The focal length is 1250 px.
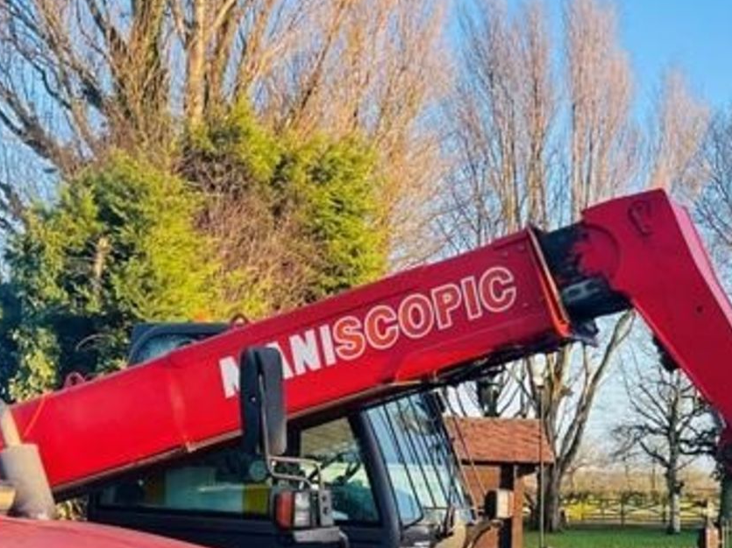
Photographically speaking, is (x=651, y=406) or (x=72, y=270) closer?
(x=72, y=270)

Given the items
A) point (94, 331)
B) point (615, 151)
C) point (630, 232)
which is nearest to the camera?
point (630, 232)

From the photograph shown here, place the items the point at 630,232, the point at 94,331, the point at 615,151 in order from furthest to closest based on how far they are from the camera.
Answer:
1. the point at 615,151
2. the point at 94,331
3. the point at 630,232

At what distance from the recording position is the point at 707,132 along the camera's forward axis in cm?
3640

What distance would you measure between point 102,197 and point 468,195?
1785 cm

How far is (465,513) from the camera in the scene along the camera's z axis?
21.0 ft

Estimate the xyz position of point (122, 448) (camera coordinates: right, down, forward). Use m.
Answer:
(-1.09, 0.79, 5.73)

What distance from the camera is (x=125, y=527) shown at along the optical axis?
611 centimetres

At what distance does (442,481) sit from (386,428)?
56 centimetres

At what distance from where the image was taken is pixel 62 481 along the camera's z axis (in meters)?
5.84

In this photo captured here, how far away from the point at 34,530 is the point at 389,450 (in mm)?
1614

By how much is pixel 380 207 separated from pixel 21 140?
18.0ft

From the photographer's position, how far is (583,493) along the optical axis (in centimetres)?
4725

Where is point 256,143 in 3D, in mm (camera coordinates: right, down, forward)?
(-1551, -1865, 18671)

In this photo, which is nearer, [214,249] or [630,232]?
[630,232]

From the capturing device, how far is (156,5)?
20057 mm

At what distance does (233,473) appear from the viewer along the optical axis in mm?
5880

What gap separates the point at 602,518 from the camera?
44.8 meters

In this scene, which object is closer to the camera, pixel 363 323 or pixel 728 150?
pixel 363 323

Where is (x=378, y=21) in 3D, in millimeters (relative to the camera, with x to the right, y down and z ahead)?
(257, -4389, 22572)

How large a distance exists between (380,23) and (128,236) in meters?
8.19

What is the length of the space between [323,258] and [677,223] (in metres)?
14.1

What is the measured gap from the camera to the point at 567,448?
120ft
